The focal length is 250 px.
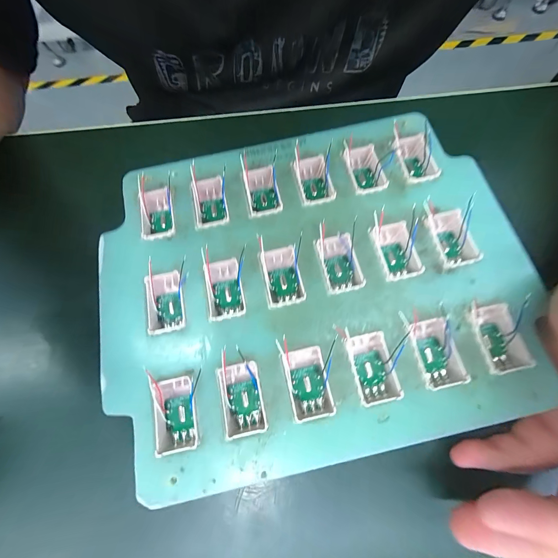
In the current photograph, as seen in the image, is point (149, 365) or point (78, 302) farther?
point (78, 302)

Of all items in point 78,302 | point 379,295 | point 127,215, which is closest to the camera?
point 379,295

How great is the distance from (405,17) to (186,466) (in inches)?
11.52

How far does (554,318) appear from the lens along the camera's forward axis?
0.114 meters

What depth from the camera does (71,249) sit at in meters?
0.236

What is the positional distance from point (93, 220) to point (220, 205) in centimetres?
17.0

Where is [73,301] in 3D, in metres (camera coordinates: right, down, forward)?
(-0.190, 0.021, 0.235)

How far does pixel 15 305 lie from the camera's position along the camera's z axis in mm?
200

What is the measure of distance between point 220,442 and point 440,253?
0.482 feet

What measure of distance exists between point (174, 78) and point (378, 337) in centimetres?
24.8

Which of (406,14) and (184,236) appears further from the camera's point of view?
(406,14)

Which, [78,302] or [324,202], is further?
[78,302]

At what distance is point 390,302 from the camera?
0.434ft

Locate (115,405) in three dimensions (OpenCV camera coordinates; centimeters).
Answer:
(-7.8, 6.0, 12.2)

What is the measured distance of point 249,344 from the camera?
0.130 m

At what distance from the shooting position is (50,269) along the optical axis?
22.2 cm

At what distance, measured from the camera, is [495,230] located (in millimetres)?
140

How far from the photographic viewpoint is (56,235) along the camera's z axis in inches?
8.92

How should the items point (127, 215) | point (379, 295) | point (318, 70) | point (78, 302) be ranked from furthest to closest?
point (78, 302) → point (318, 70) → point (127, 215) → point (379, 295)

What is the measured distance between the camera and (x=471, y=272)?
135mm

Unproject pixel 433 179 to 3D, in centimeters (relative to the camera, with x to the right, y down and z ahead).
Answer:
(9.2, -5.9, 15.2)

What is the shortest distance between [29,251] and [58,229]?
3.0cm

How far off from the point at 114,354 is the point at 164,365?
1.04 inches
